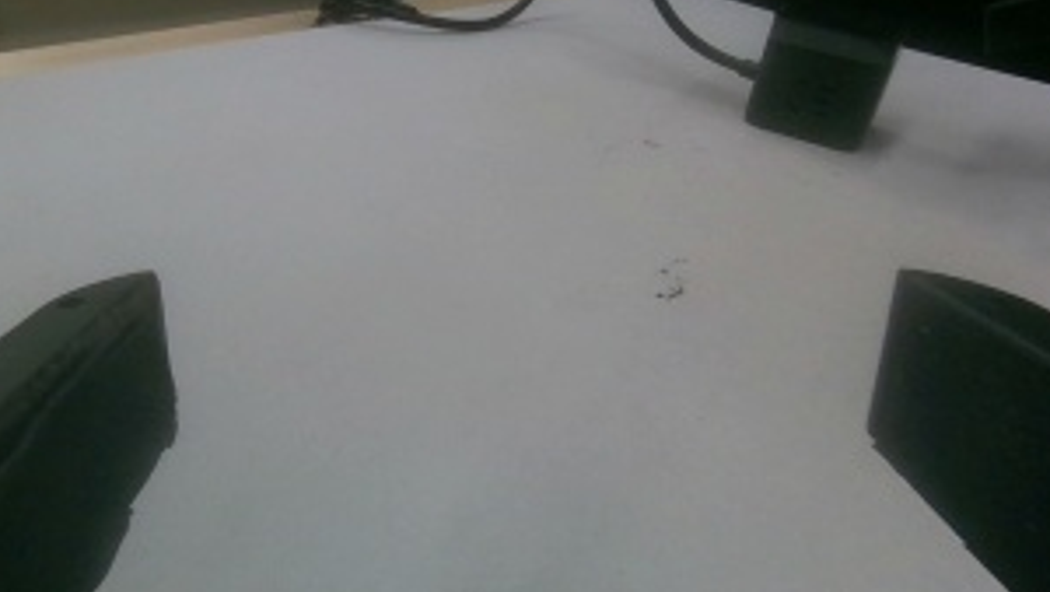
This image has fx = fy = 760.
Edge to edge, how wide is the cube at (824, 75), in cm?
Around 5.7cm, I'd say.
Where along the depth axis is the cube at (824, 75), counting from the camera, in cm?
37.0cm.
